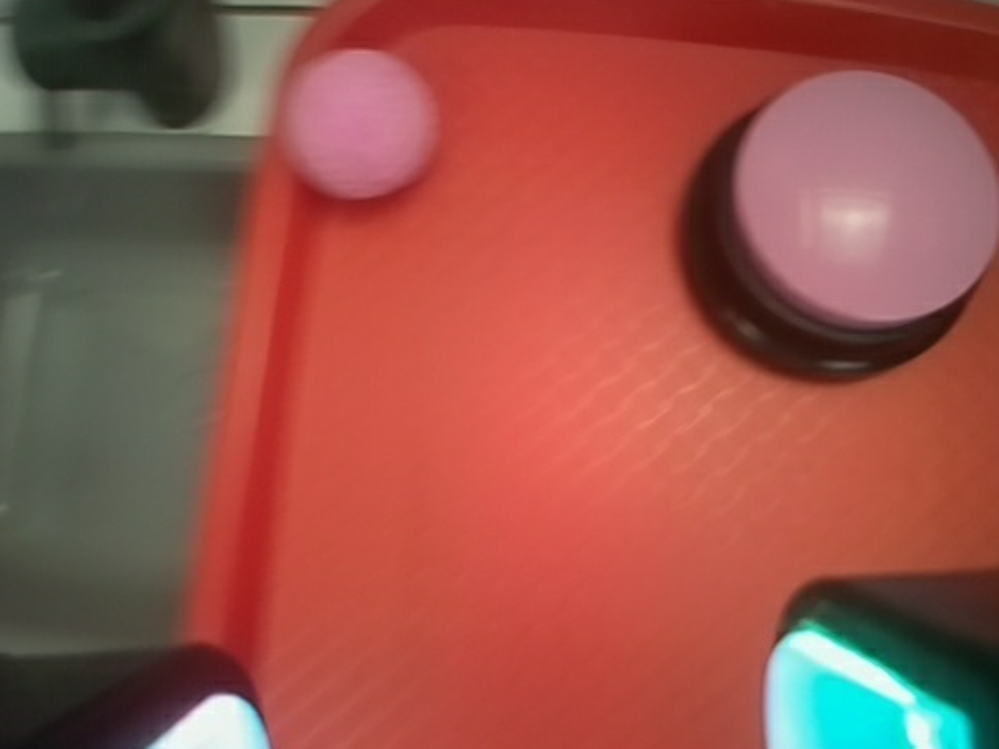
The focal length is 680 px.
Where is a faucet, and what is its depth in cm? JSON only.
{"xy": [129, 25], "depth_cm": 20.2}
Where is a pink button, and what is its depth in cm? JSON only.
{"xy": [865, 186], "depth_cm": 18.1}
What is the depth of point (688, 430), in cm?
21.6
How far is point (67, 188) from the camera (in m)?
0.23
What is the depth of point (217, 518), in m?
0.20
